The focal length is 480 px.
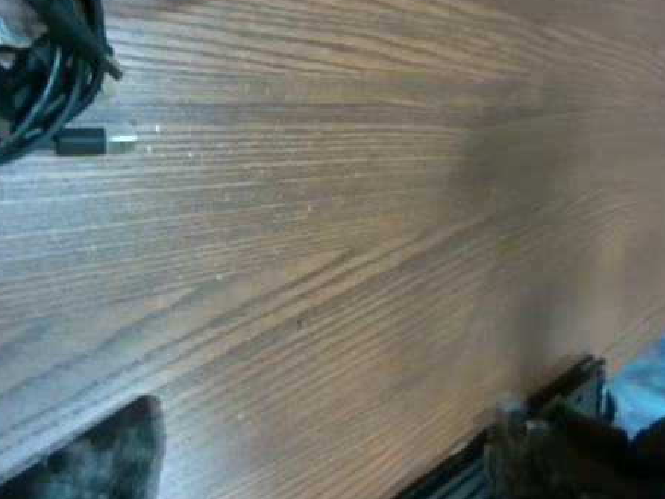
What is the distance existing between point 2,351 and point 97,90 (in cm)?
11.4

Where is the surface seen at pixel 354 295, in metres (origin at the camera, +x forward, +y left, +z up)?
(0.317, -0.015, -0.031)

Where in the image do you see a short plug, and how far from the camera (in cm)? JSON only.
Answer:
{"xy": [94, 140], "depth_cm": 19.7}

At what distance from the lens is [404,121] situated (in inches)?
12.84

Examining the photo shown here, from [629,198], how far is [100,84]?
626 mm

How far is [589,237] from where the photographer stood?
1.783 ft

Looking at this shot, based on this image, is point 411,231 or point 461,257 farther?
point 461,257

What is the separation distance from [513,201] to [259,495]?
0.316m

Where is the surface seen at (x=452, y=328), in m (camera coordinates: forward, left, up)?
(0.394, -0.100, -0.065)

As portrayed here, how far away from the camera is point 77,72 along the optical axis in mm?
183

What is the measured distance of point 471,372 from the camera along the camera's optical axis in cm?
42.0

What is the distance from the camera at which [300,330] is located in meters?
0.292

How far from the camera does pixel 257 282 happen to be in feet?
0.879

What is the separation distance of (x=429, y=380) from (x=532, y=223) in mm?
187

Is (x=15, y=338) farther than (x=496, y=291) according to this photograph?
No

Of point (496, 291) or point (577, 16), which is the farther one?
point (577, 16)

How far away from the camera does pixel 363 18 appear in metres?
0.293

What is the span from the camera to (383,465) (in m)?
0.359
